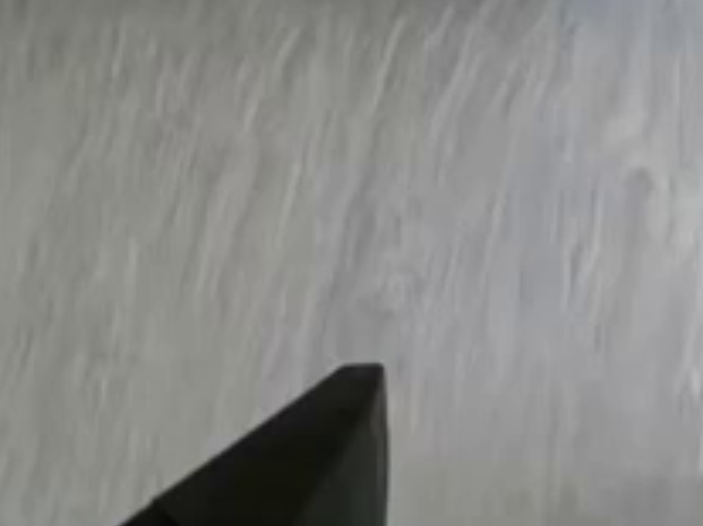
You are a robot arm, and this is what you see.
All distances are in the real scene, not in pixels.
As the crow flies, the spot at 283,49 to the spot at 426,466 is 11.1 centimeters.
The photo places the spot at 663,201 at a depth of 24.9 centimeters.
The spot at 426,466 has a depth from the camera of 24.9 centimeters.
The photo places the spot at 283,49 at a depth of 28.3 centimeters.
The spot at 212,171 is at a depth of 28.1 centimeters.
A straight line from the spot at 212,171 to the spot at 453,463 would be 9.4 centimeters long.
